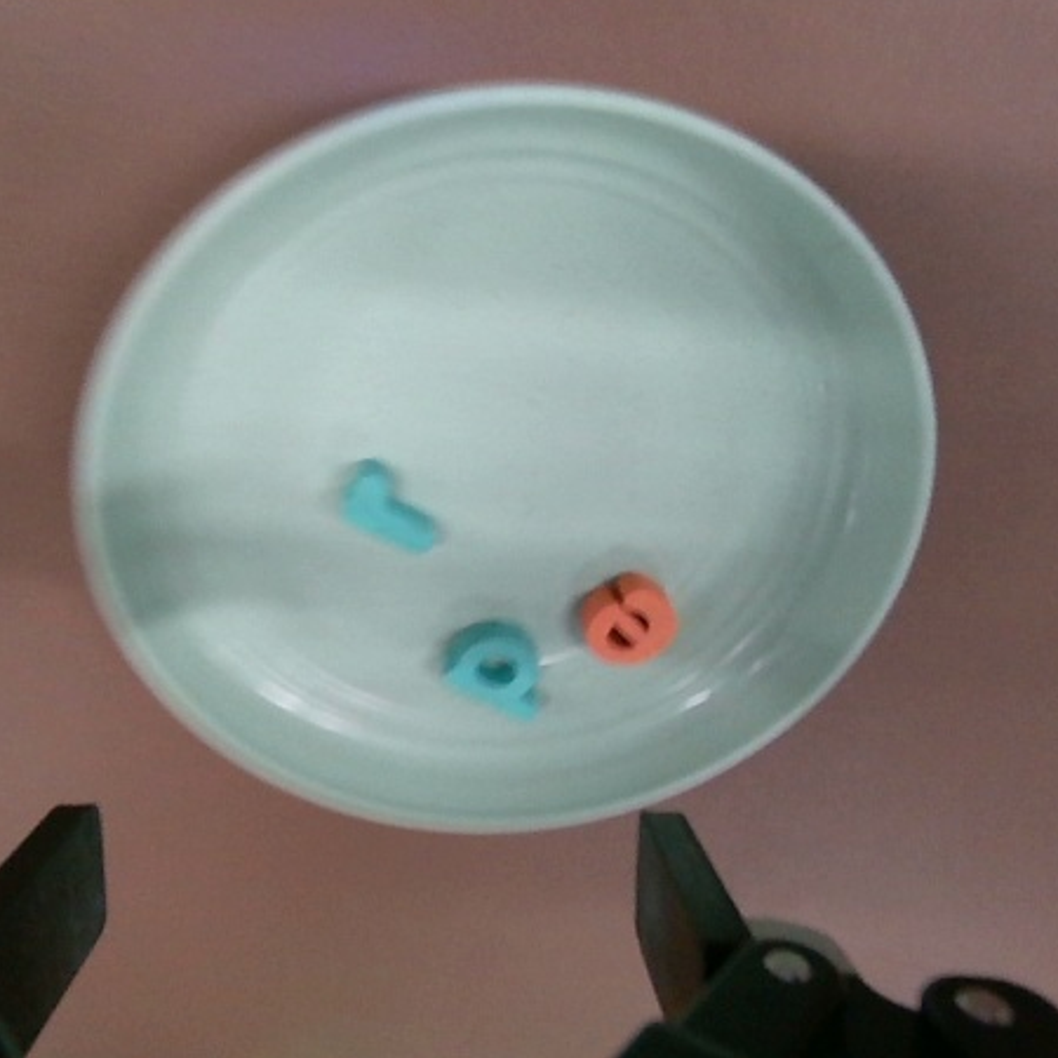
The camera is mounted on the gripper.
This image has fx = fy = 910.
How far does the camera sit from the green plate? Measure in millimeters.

205

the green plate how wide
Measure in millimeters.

194

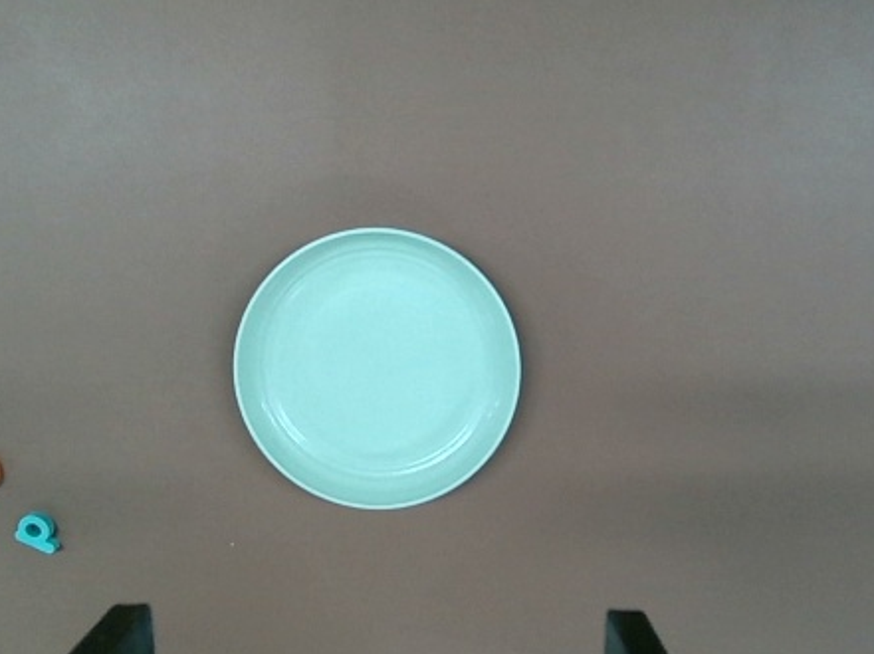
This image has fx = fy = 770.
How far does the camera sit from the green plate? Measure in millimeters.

551

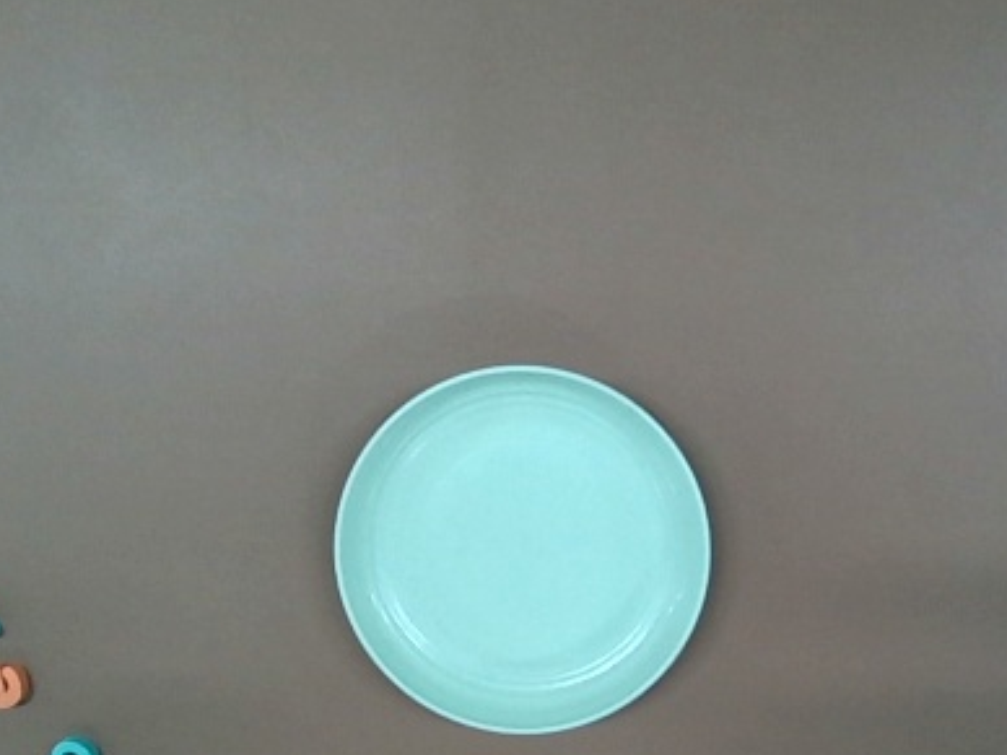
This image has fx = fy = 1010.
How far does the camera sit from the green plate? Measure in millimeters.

551

